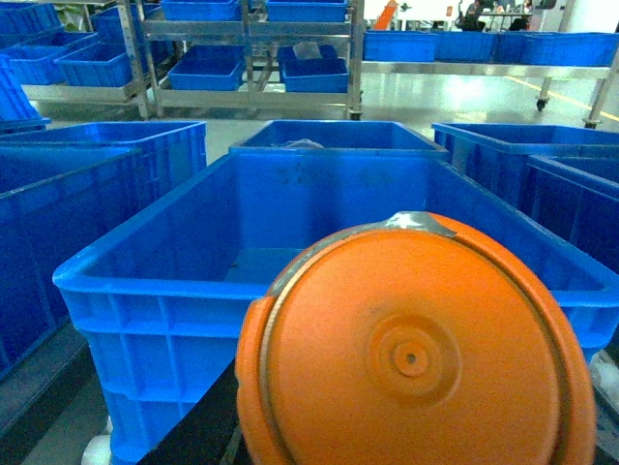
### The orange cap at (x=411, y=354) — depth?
6.9cm

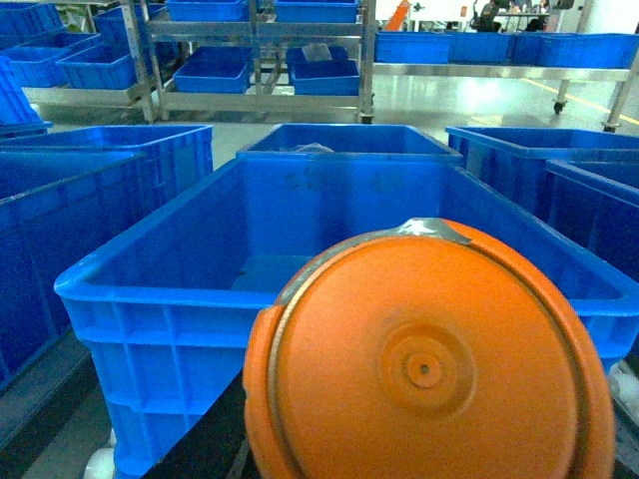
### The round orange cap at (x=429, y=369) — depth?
6.9cm

